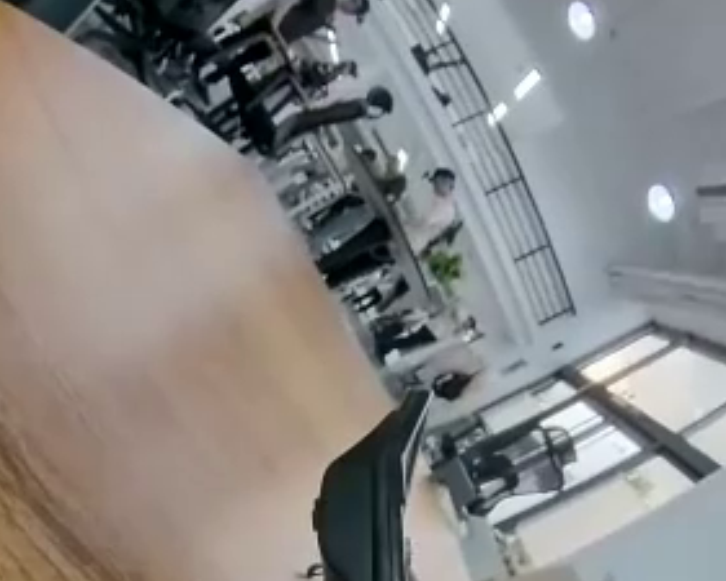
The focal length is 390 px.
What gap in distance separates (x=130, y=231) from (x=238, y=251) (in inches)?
7.72

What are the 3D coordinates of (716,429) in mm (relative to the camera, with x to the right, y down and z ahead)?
(3821, 1232, 3138)

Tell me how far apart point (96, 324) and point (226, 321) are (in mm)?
137

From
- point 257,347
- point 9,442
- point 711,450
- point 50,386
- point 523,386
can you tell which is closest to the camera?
point 9,442

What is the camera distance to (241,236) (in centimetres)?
46.1

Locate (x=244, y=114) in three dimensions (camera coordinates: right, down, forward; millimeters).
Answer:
(-684, -1056, 2299)

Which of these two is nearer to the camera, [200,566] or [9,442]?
[9,442]

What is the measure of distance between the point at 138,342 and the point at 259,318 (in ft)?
0.633

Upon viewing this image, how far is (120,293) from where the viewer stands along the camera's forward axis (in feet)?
0.596

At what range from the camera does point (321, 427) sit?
1.170 feet

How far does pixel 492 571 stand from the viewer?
2.217 meters

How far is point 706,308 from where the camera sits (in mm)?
4476

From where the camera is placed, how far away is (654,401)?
13.348 ft

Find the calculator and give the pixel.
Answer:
(365,579)

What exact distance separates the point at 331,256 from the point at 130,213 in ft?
4.784

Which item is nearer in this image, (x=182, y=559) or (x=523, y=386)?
(x=182, y=559)

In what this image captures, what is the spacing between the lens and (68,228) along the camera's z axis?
6.62 inches

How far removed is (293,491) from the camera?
0.752 ft
